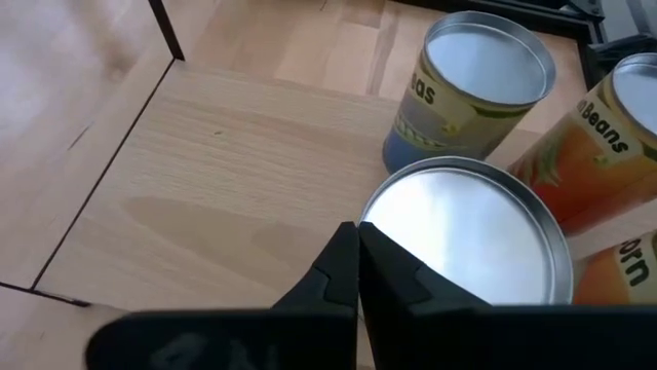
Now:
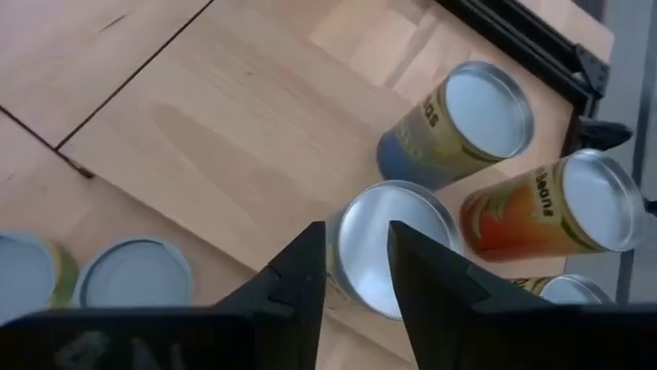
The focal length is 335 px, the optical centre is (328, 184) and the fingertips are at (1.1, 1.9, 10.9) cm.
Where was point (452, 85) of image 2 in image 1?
[432, 50]
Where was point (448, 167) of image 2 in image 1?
[469, 143]
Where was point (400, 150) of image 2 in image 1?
[408, 146]
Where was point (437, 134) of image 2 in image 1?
[440, 108]
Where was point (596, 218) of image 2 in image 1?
out of view
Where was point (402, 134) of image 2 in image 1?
[403, 127]
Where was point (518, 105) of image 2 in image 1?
[520, 41]
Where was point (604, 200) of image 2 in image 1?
out of view
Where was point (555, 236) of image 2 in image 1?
[644, 172]
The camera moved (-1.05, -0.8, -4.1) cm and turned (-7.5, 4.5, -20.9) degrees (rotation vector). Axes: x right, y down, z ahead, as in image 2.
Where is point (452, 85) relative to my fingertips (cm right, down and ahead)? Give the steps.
Same point in image 1: (432, 50)
Lens distortion: small
Corrected for the turn = (432, 50) rotated by (7.5, -4.5, 20.9) degrees = (459, 45)
Shift in y = 45 - 85 = -40 px
Pixels from centre = 45 - 184 = -139 px
Depth = (focal length · move down - pixels from centre · move ahead) / shift = (335 · (-0.8) - (-139) · (-4.1)) / (-40) = (-268 - 569.9) / (-40) = -837.9 / (-40) = 20.9 cm
Right of the camera = (x - centre x) · depth / focal length = (452 - 328) · 20.9 / 335 = 7.7 cm
Down from the camera = (y - centre y) · depth / focal length = (85 - 184) · 20.9 / 335 = -6.2 cm
From the fingertips = (right, down, depth) - fingertips = (7.7, -6.2, 20.9) - (1.1, 1.9, 10.9) = (6.6, -8.1, 10.0) cm
Between the fingers? no
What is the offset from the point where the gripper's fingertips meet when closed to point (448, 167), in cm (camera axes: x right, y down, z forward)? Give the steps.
Same point in image 1: (469, 143)
Lens distortion: small
Corrected for the turn = (469, 143) rotated by (7.5, -4.5, 20.9) degrees = (454, 149)
Shift in y = 149 - 167 = -18 px
Pixels from centre = 149 - 184 = -35 px
Depth = (focal length · move down - pixels from centre · move ahead) / shift = (335 · (-0.8) - (-35) · (-4.1)) / (-18) = (-268 - 143.5) / (-18) = -411.5 / (-18) = 22.9 cm
Right of the camera = (x - centre x) · depth / focal length = (448 - 328) · 22.9 / 335 = 8.2 cm
Down from the camera = (y - centre y) · depth / focal length = (167 - 184) · 22.9 / 335 = -1.2 cm
From the fingertips = (right, down, depth) - fingertips = (8.2, -1.2, 22.9) - (1.1, 1.9, 10.9) = (7.1, -3.1, 12.0) cm
Between the fingers? no
